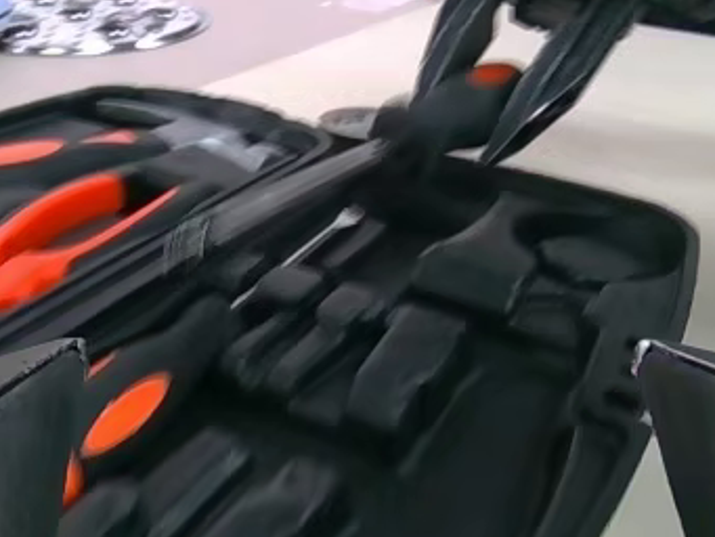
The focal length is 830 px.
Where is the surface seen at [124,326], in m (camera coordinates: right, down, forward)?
(-0.063, 0.016, 0.217)

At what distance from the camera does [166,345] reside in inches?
8.26

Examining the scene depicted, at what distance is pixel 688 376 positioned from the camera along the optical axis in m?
0.095

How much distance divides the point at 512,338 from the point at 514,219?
0.202 feet

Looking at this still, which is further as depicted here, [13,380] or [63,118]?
[63,118]

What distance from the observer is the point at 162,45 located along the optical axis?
0.586m

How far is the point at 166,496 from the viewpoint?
0.563 ft

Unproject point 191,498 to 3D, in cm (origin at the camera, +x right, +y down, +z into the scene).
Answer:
(-3.6, 4.9, 17.2)

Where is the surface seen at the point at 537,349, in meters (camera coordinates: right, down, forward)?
(0.052, 0.024, 0.244)

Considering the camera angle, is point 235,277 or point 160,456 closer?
point 160,456

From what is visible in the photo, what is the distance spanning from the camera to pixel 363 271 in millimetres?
271

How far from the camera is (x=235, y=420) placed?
8.11 inches

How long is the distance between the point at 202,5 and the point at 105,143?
0.431 meters

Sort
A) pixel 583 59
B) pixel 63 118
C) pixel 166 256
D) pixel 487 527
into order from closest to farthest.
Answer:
pixel 487 527
pixel 166 256
pixel 583 59
pixel 63 118

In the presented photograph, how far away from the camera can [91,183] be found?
0.924ft

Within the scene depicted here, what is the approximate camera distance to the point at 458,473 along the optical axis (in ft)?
0.637

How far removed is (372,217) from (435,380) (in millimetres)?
103

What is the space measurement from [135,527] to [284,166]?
184 mm

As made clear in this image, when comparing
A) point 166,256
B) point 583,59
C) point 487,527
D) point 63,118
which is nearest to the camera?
point 487,527

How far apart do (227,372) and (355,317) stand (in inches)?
1.62

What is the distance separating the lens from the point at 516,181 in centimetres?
31.3

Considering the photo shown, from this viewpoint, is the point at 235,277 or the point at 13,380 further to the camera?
the point at 235,277
